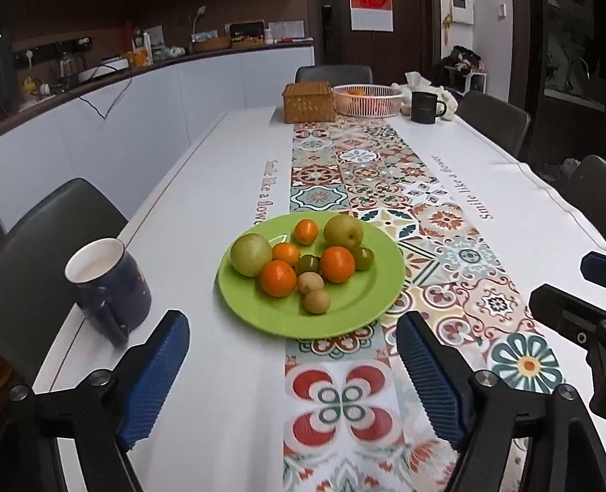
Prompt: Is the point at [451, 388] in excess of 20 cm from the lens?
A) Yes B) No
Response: B

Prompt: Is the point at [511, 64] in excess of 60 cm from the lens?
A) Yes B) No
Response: A

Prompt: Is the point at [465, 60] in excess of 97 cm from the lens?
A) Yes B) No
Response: A

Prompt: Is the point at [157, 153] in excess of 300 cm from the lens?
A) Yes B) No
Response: B

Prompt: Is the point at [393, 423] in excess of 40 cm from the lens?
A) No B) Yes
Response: A

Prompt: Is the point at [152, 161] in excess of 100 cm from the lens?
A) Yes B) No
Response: A

